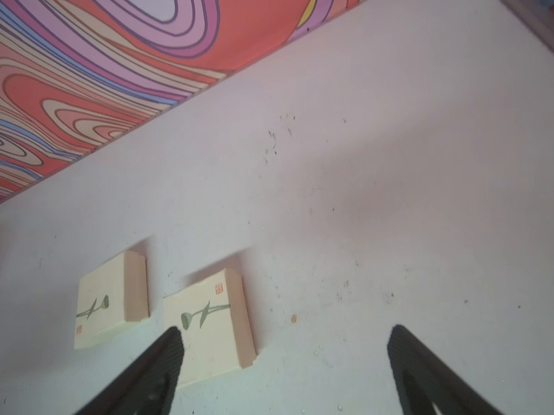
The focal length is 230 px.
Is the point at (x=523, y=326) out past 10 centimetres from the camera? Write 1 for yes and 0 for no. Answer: 1
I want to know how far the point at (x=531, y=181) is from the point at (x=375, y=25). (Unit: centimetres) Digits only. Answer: 28.8
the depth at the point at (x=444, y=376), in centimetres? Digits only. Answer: 6.8
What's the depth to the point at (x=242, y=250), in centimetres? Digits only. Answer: 29.8
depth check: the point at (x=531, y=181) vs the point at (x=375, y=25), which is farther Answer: point at (x=375, y=25)
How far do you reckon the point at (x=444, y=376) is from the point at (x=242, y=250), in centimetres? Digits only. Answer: 24.9
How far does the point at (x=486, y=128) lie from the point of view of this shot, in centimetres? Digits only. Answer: 23.7
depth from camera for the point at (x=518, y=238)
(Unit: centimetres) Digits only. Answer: 19.6
